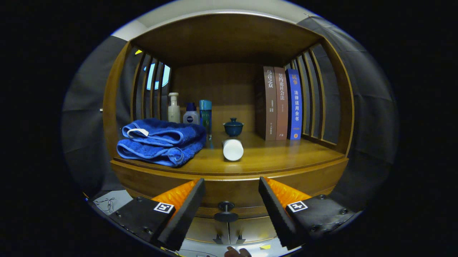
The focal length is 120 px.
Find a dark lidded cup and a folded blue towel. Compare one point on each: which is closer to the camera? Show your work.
Dark lidded cup: at (233, 127), depth: about 40.3 cm
Folded blue towel: at (161, 140), depth: about 18.7 cm
Compare the depths: 18.7 < 40.3
Closer: folded blue towel
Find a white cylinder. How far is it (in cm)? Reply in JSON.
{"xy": [232, 149], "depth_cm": 20.4}
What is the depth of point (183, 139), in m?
0.199
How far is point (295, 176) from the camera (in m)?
0.149
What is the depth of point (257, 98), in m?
0.438
